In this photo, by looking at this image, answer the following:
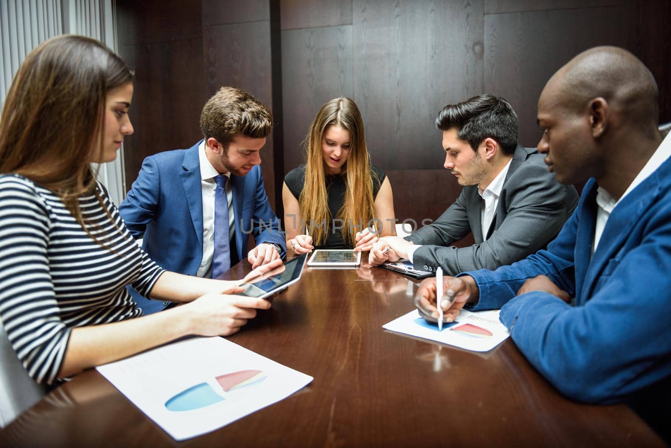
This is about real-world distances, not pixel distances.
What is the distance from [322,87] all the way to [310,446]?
13.3ft

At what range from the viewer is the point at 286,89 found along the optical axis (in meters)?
4.41

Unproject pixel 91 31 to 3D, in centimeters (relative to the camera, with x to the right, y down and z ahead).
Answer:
(-241, -190, 430)

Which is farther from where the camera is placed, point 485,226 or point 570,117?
point 485,226

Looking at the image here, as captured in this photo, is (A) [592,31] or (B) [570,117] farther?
(A) [592,31]

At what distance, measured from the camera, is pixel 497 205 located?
1930mm

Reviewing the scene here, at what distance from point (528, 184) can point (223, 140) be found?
1.41m

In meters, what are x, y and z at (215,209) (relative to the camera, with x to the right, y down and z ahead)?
(-0.61, -0.08, 2.22)

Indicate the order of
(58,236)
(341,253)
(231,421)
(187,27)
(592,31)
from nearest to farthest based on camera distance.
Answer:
(231,421) → (58,236) → (341,253) → (592,31) → (187,27)

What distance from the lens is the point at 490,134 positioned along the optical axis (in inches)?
80.6

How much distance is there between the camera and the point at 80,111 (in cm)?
101

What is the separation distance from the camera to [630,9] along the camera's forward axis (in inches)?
149

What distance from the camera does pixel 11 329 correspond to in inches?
33.9

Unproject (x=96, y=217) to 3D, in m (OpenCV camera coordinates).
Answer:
(-0.64, -0.02, 1.17)

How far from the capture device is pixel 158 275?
1.41m

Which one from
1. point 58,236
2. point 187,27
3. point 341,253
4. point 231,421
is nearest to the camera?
point 231,421

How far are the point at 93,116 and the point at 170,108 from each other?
399 cm

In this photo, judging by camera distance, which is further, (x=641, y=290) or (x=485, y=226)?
(x=485, y=226)

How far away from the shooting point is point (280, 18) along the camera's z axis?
171 inches

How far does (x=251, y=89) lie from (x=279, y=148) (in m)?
0.61

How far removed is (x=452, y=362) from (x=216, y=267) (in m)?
1.52

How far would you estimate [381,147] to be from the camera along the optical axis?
430 centimetres

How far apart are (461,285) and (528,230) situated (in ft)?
2.19
